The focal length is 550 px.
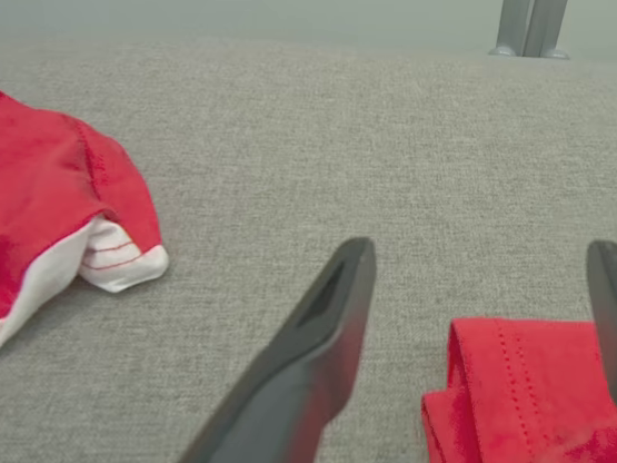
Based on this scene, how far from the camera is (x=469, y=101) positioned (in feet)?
0.924

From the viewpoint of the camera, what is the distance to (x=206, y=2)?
0.634m

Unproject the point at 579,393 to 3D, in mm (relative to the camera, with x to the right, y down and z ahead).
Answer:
(72, 44, 134)

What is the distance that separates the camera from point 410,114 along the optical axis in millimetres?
270

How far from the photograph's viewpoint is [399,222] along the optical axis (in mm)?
212

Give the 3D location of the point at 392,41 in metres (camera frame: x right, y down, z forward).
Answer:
(0.097, -0.223, 0.634)

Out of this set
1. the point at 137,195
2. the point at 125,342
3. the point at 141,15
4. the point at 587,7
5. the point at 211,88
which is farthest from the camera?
the point at 141,15

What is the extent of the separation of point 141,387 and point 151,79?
18.8 cm

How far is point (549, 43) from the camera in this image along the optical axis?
606 mm

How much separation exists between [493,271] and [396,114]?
0.112 metres

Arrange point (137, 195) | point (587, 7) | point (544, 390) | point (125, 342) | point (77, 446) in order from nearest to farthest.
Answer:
1. point (544, 390)
2. point (77, 446)
3. point (125, 342)
4. point (137, 195)
5. point (587, 7)

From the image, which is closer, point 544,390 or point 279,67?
point 544,390

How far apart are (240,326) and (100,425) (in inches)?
1.76

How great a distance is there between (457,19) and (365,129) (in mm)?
422

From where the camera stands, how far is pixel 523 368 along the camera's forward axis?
0.141m

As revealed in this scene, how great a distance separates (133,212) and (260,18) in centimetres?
47.7

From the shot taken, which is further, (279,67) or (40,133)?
(279,67)

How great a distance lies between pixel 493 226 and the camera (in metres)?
0.205

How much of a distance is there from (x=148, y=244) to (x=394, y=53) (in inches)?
7.77

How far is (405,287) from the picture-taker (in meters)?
0.187

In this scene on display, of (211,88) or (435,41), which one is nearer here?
(211,88)

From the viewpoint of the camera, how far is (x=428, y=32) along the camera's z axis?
24.42 inches

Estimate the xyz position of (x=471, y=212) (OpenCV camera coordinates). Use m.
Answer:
(0.065, -0.008, 0.212)
